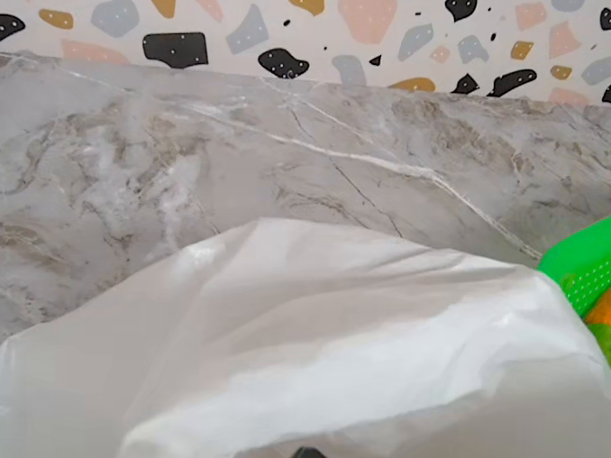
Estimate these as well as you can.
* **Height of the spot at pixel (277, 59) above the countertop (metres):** 0.000
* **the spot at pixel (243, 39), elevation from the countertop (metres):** 0.016
